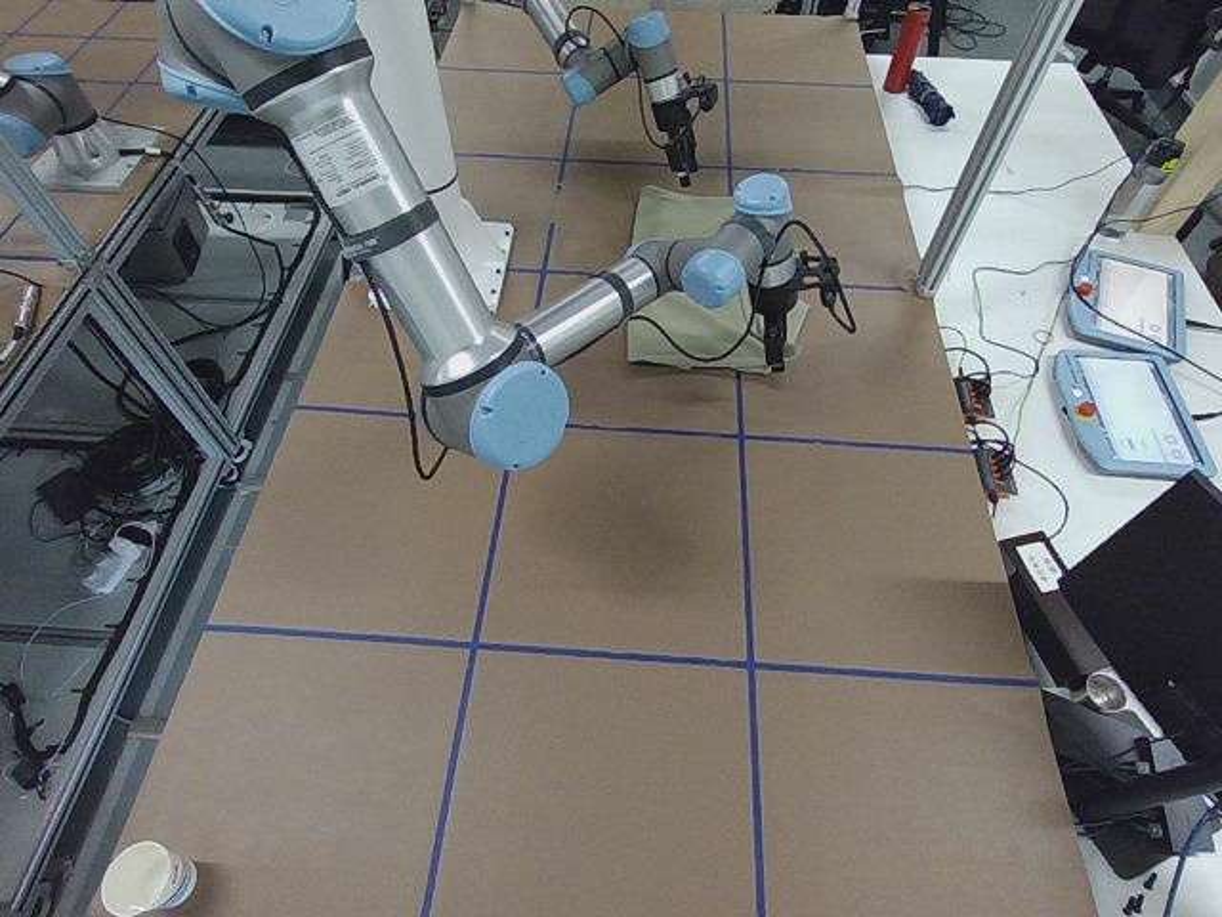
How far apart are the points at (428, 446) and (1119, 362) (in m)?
1.387
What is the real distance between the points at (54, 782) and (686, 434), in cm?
160.1
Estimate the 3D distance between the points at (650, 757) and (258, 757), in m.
0.518
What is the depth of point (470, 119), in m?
1.798
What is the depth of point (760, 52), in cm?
200.5
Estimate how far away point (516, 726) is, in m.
0.956
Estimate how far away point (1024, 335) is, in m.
1.514
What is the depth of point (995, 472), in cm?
127.4
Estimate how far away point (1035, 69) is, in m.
1.054
